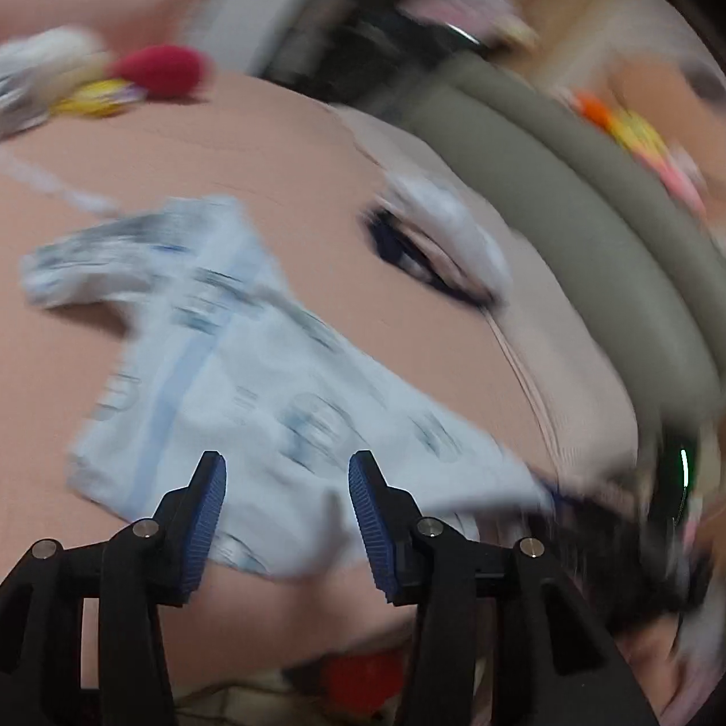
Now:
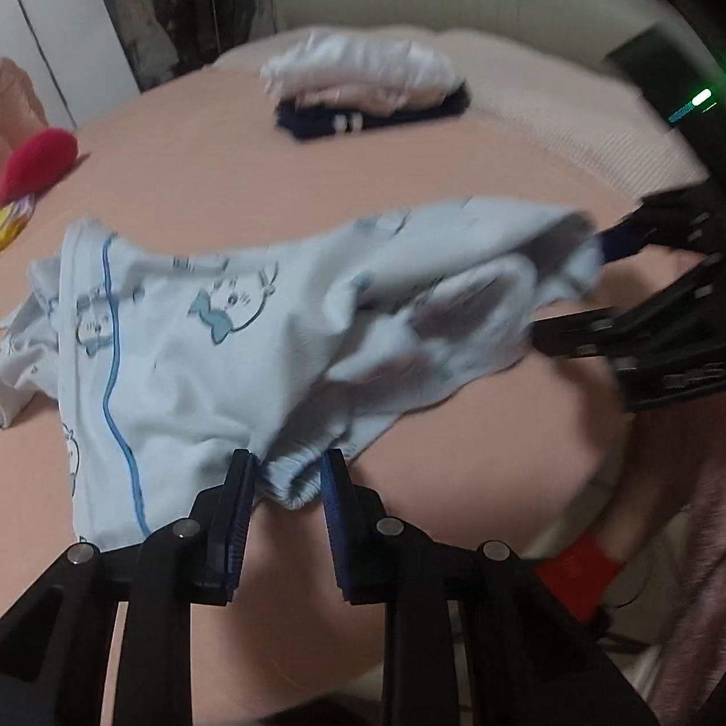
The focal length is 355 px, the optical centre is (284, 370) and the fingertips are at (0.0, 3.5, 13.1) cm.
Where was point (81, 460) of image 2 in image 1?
[134, 408]
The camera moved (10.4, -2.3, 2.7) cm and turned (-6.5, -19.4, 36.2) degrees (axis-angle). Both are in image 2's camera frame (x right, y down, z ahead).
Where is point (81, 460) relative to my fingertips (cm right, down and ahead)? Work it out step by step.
Same point in image 1: (134, 408)
Lens distortion: too large to triangulate
Estimated depth ≈ 14.2 cm
Right of the camera ≈ -9.5 cm
Down from the camera ≈ 4.2 cm
From the fingertips = (right, down, depth) - fingertips = (-9.5, 4.2, 14.2) - (0.0, 3.5, 13.1) = (-9.5, 0.7, 1.1) cm
Is that point where the fingertips would close? no
